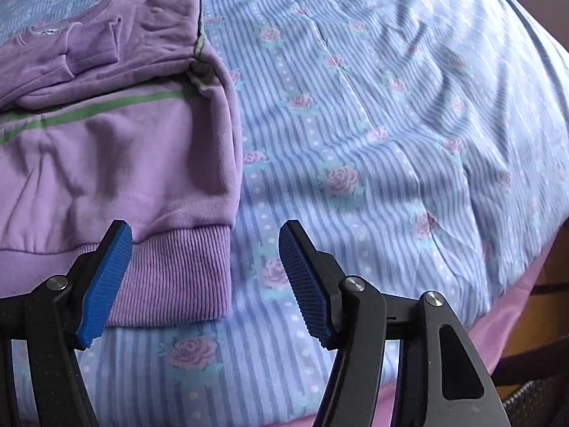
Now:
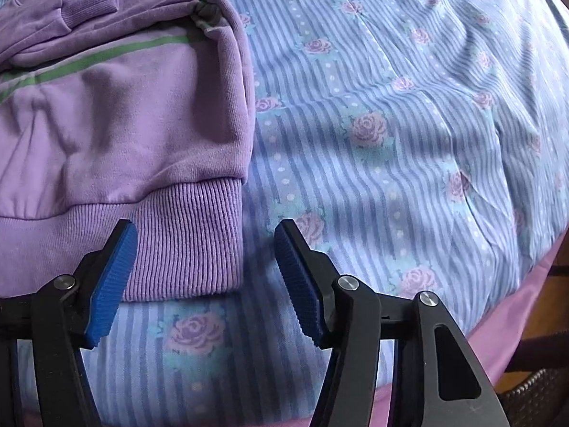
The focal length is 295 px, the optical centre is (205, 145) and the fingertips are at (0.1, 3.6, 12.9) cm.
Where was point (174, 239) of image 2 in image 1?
[172, 275]
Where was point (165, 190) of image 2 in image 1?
[165, 234]
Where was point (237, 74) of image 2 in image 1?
[228, 133]
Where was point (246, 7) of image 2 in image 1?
[236, 63]
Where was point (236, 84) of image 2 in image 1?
[226, 142]
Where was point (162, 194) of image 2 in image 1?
[162, 237]
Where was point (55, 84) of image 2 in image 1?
[60, 129]
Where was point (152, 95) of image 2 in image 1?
[152, 148]
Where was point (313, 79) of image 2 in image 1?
[295, 133]
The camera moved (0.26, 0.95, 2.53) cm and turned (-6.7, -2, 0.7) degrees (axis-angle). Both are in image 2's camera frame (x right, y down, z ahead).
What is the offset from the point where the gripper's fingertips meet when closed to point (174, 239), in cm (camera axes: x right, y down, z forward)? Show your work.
In image 1: (172, 275)
Lens distortion: too large to triangulate
Depth by eye ≈ 12.4 cm
Right of the camera ≈ -1.4 cm
Down from the camera ≈ 4.1 cm
Offset = (right, down, depth) − fingertips = (-1.4, 4.1, 12.4) − (0.1, 3.6, 12.9) = (-1.5, 0.5, -0.5) cm
Between the fingers? yes
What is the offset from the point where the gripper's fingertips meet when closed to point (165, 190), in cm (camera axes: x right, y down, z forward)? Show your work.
In image 1: (165, 234)
Lens distortion: too large to triangulate
Depth by eye ≈ 13.5 cm
Right of the camera = (x − centre x) × depth ÷ focal length = (165 − 205) × 13.5 ÷ 295 = -1.8 cm
Down from the camera = (y − centre y) × depth ÷ focal length = (190 − 145) × 13.5 ÷ 295 = 2.1 cm
Offset = (right, down, depth) − fingertips = (-1.8, 2.1, 13.5) − (0.1, 3.6, 12.9) = (-1.9, -1.5, 0.6) cm
Between the fingers? maybe
